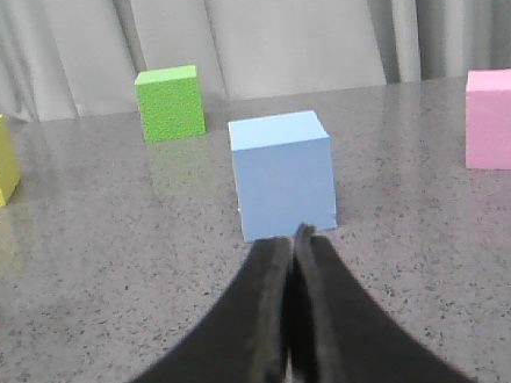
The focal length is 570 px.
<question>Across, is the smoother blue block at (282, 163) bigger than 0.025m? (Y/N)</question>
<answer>Y.</answer>
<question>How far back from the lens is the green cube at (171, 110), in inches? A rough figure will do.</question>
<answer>Around 22in.</answer>
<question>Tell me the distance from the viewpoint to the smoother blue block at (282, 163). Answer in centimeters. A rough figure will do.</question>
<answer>Around 34cm.</answer>
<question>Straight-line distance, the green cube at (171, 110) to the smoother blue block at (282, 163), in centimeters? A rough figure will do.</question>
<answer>Around 25cm.</answer>
